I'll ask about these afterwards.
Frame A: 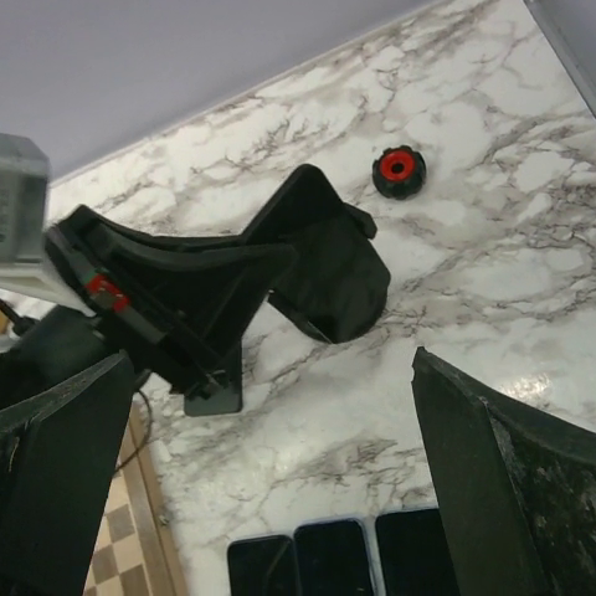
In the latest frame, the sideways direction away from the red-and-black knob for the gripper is left.
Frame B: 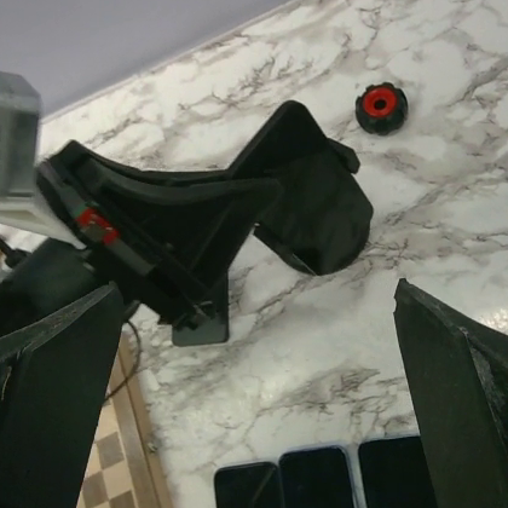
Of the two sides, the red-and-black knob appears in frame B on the right.
